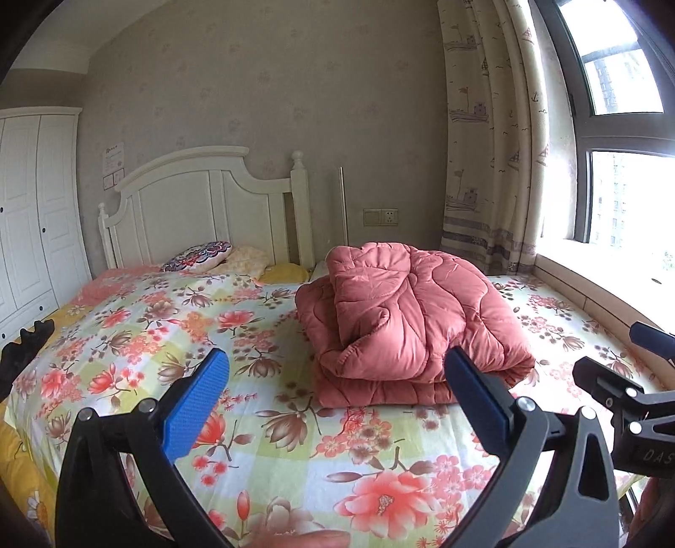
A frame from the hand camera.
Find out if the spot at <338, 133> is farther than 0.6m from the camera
Yes.
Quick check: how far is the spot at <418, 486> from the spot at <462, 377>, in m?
0.17m.
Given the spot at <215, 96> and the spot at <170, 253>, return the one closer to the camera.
The spot at <215, 96>.
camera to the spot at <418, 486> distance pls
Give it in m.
0.17m.
